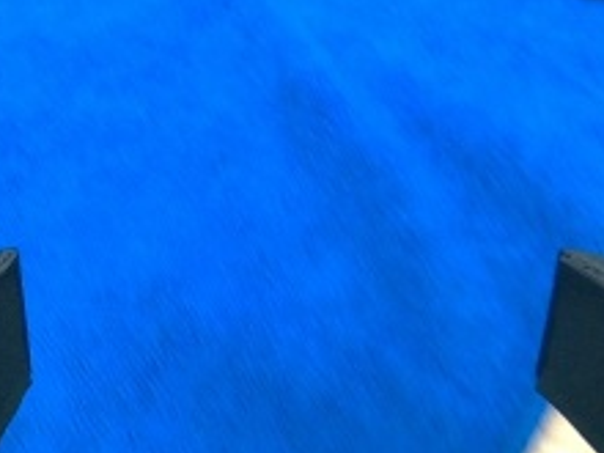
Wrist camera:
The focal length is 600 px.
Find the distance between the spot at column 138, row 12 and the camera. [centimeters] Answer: 19.4 centimeters
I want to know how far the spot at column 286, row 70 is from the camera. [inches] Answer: 7.3 inches
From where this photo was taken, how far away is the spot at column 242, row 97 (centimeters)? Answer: 17.8 centimeters
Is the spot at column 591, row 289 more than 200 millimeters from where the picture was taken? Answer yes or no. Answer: no
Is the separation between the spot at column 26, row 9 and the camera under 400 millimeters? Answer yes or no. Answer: yes
